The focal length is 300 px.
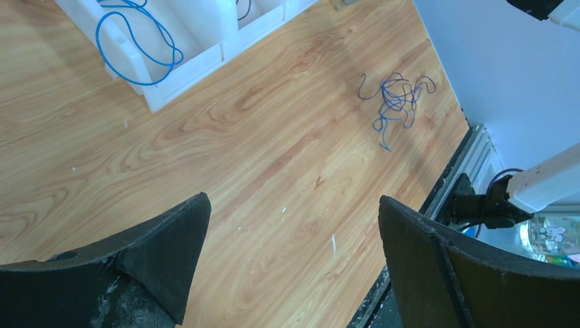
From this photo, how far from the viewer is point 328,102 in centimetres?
48.7

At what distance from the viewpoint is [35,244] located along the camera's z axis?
25.8cm

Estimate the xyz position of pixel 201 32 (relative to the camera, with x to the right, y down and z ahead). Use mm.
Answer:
(-110, -158, 345)

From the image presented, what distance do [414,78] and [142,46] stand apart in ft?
1.774

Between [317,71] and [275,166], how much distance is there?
0.591ft

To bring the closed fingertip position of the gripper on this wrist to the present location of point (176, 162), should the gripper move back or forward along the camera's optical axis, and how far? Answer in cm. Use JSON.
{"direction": "forward", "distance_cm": 18.6}

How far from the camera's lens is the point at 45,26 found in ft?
0.918

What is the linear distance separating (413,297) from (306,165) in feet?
1.128

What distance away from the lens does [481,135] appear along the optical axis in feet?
2.638

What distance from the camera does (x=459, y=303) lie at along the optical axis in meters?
0.076

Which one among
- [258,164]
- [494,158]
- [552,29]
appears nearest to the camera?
[258,164]

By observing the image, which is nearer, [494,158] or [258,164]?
[258,164]

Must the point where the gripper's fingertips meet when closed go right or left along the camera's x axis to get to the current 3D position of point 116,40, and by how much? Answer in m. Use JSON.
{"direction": "left", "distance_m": 0.147}

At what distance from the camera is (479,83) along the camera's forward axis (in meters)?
0.775

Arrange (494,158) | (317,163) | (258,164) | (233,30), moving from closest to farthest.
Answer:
(233,30) < (258,164) < (317,163) < (494,158)

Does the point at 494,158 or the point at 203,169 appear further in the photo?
the point at 494,158

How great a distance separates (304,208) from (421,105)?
39.5 centimetres

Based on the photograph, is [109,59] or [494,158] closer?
[109,59]

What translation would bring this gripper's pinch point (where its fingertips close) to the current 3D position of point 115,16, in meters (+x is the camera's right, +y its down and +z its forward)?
(-0.150, -0.144, 0.097)

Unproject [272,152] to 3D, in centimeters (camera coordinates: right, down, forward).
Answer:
(-3.2, -2.0, 41.2)

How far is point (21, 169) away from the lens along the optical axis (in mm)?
258

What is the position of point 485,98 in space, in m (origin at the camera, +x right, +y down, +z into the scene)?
(0.511, -0.184, 0.785)

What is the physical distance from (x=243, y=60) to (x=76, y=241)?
11.18 inches

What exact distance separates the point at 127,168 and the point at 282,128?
0.205 meters

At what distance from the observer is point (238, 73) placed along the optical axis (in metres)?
0.396

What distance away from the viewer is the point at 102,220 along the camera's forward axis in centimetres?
28.8

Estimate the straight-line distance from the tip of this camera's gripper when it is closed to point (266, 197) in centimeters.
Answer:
25.2
